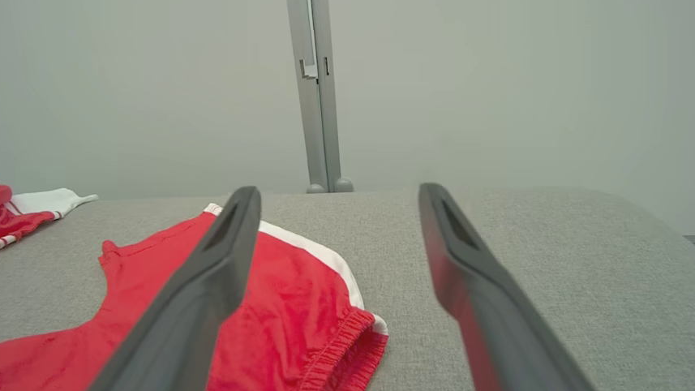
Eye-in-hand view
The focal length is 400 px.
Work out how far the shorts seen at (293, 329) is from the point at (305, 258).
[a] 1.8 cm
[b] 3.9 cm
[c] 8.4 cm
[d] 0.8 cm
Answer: [c]
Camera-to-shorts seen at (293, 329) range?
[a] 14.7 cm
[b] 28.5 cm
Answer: [b]
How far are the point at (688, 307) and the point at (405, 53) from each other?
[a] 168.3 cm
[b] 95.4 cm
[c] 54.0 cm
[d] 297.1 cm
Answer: [c]
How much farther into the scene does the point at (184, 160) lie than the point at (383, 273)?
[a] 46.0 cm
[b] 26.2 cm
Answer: [a]
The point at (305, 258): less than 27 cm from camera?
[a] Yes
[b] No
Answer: [b]
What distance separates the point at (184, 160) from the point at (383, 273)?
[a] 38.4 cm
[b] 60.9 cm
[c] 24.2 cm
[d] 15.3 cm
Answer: [b]
